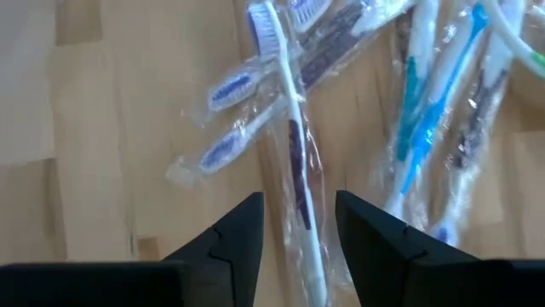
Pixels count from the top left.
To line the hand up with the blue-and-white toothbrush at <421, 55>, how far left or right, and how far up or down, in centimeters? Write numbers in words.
seven centimetres to the right, then five centimetres up
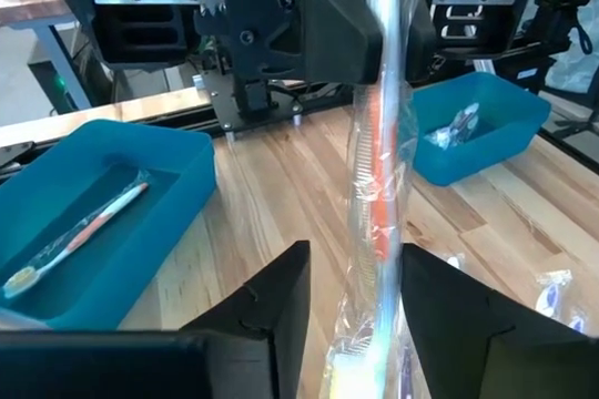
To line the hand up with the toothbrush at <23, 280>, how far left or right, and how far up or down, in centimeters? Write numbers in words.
thirty centimetres to the left, then thirteen centimetres down
